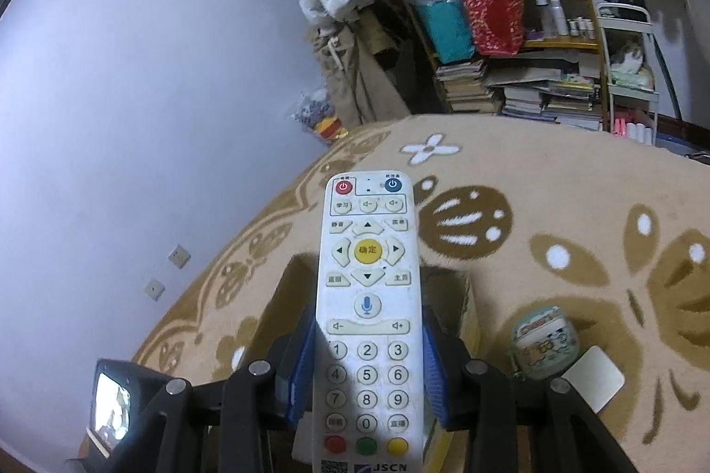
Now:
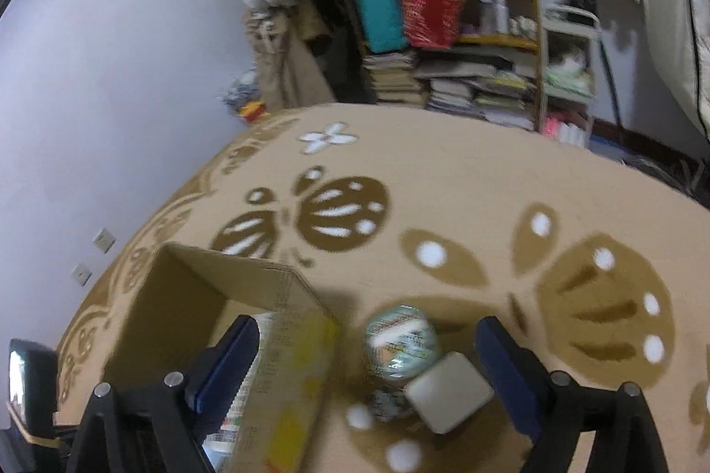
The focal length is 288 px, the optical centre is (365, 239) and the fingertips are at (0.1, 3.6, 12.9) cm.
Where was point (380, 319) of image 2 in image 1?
[527, 321]
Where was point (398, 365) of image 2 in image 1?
[545, 362]
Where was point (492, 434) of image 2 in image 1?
[620, 421]
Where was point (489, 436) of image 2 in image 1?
[617, 424]
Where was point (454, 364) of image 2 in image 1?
[593, 358]
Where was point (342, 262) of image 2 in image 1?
[475, 269]
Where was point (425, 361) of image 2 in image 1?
[569, 356]
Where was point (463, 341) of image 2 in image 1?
[596, 335]
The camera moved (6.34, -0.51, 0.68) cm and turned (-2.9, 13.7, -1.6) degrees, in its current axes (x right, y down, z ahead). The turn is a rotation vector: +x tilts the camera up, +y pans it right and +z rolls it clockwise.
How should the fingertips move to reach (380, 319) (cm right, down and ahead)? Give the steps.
Same point in image 1: (527, 321)
Lens distortion: too large to triangulate
Depth by eye ≈ 21.8 cm
Right of the camera = (x - centre x) · depth / focal length = (380 - 365) · 21.8 / 288 = 1.1 cm
Down from the camera = (y - centre y) · depth / focal length = (319 - 239) · 21.8 / 288 = 6.1 cm
Offset = (right, down, depth) - fingertips = (1.1, 6.1, 21.8) - (0.1, 3.6, 12.9) = (1.0, 2.5, 8.9) cm
Is that point where the fingertips would close? no
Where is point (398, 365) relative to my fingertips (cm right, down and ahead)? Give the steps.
Same point in image 1: (545, 362)
Lens distortion: too large to triangulate
Depth by eye ≈ 19.2 cm
Right of the camera ≈ 2.4 cm
Down from the camera ≈ 9.0 cm
Offset = (right, down, depth) - fingertips = (2.4, 9.0, 19.2) - (0.1, 3.6, 12.9) = (2.3, 5.4, 6.3) cm
Is that point where the fingertips would close? no
